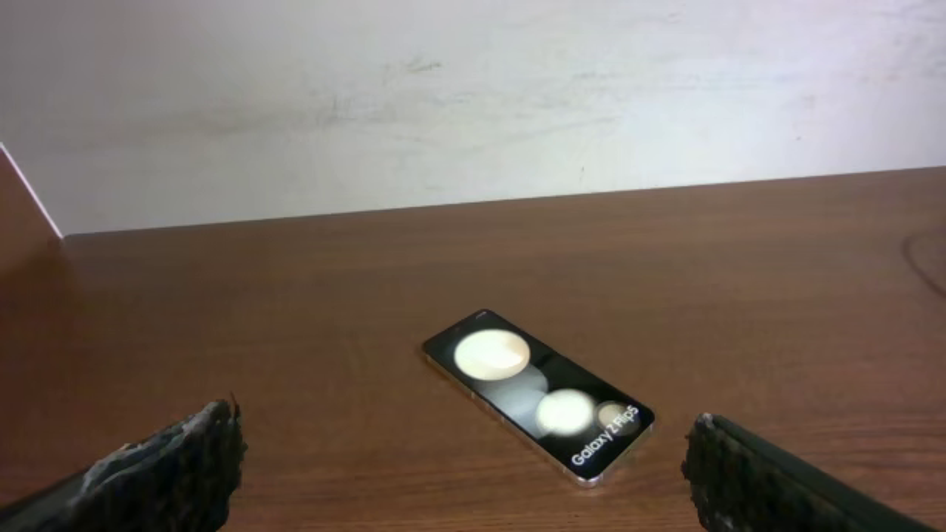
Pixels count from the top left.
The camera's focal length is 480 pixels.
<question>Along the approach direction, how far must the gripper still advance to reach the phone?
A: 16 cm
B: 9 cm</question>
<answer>A: 16 cm</answer>
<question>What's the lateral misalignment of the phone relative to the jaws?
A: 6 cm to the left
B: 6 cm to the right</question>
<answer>B: 6 cm to the right</answer>
